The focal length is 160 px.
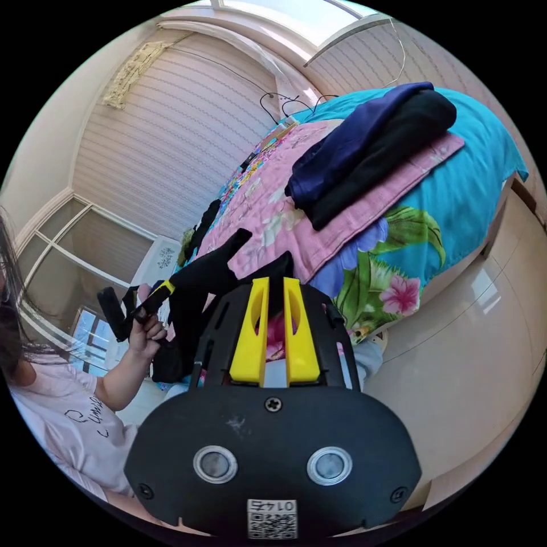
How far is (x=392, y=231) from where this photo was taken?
0.533 feet

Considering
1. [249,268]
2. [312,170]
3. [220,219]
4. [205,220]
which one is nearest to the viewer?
[312,170]

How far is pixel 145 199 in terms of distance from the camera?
1.647 meters

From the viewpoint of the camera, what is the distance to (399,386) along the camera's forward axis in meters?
0.440

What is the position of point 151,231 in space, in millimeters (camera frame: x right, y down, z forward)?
(-1997, -755, 2057)

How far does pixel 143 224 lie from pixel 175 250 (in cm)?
72.7

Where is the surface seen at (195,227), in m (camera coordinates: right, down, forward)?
(-0.941, -0.602, 1.705)

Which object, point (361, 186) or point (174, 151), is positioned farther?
point (174, 151)

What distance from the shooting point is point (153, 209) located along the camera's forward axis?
5.934 ft

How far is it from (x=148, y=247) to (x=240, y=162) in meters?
1.943

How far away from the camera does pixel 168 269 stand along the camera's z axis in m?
1.938

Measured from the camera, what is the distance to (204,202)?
196.3 cm

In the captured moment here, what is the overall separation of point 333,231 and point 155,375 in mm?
1175

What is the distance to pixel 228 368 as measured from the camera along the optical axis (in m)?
0.061

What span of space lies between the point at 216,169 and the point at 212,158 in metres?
0.158

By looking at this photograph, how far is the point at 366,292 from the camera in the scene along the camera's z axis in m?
0.198

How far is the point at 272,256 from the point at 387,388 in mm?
710

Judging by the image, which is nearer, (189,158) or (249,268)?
(249,268)

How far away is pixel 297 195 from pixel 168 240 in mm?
2649

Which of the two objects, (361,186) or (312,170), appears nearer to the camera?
(361,186)

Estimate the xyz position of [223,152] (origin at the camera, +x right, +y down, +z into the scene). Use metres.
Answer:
(-0.616, -1.501, 1.507)

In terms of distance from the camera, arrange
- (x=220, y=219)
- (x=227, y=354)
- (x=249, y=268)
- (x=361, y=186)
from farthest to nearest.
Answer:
(x=220, y=219) → (x=249, y=268) → (x=361, y=186) → (x=227, y=354)

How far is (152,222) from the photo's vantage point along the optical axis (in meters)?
1.952
